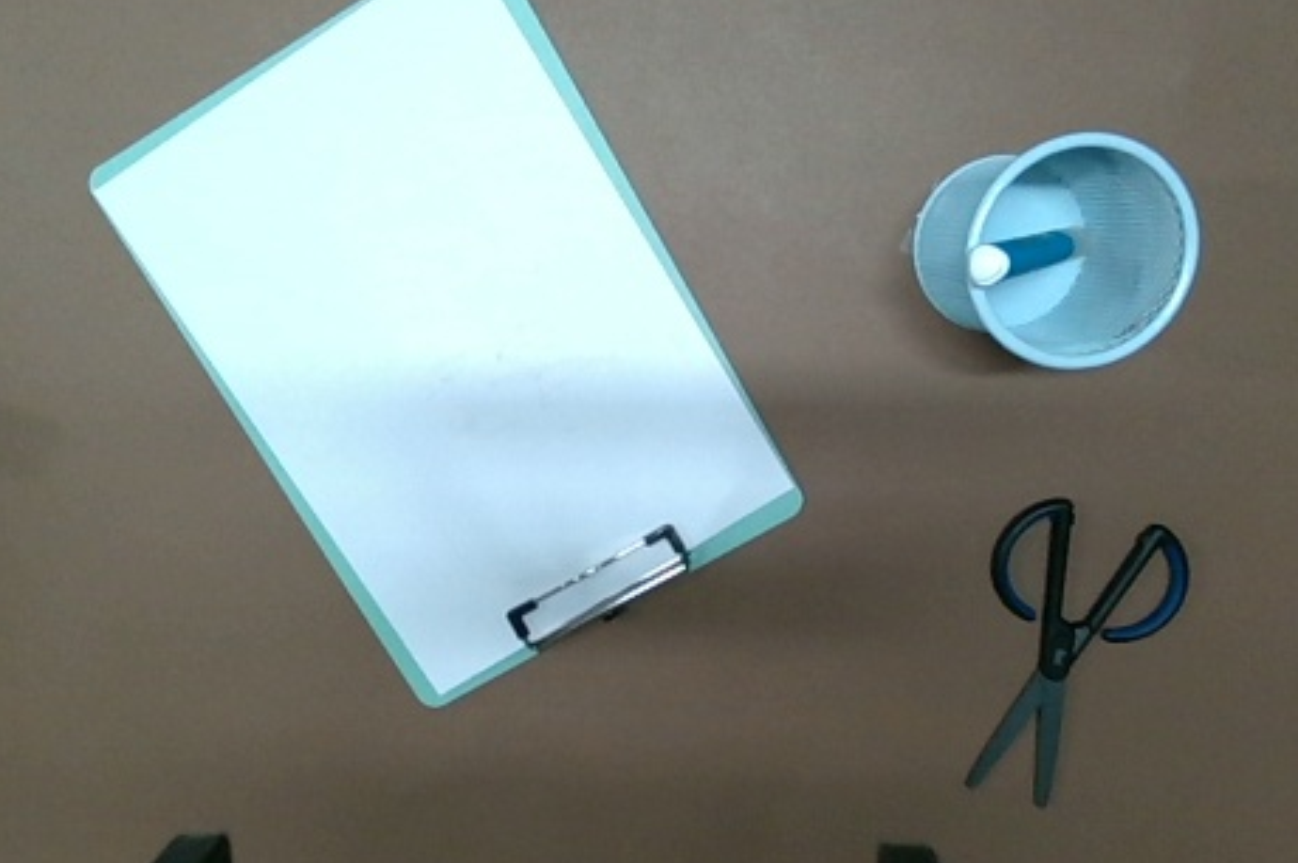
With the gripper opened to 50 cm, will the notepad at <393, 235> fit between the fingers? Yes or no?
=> yes
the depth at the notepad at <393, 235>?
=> Depth: 51.5 cm.
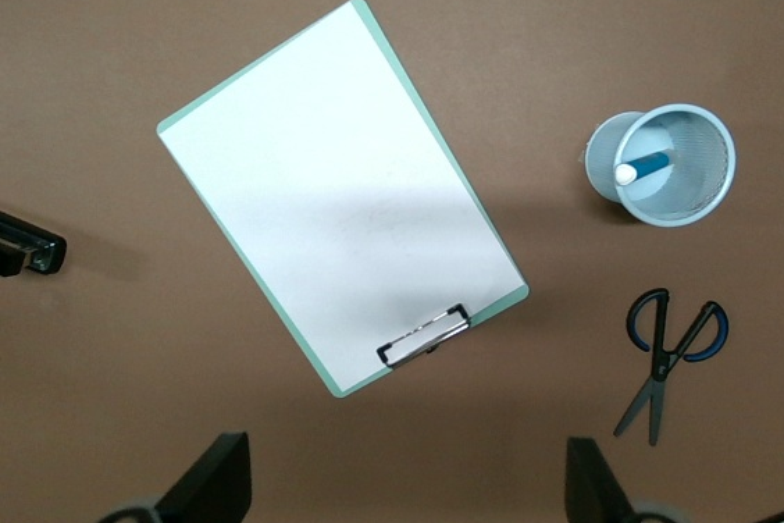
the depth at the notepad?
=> Depth: 48.9 cm.
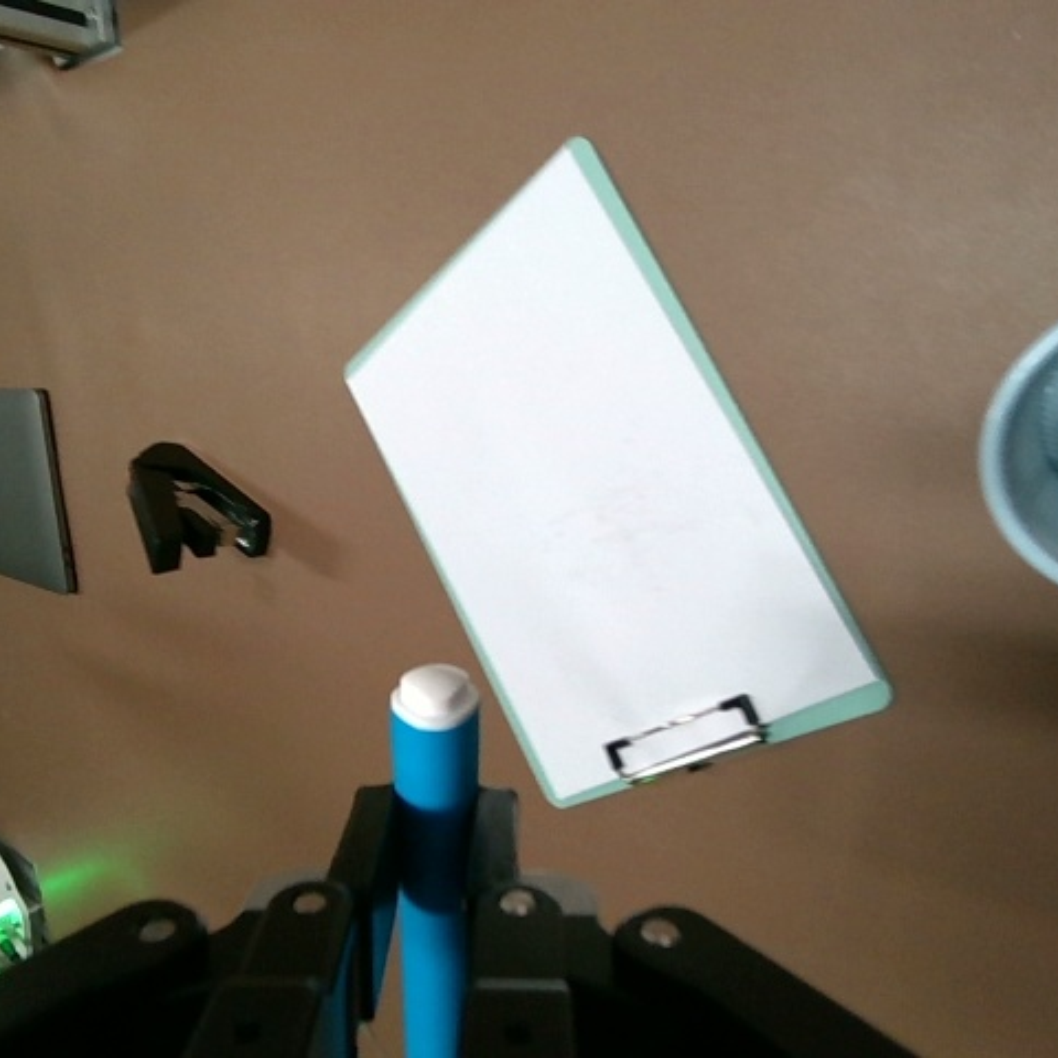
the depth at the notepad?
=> Depth: 44.3 cm.
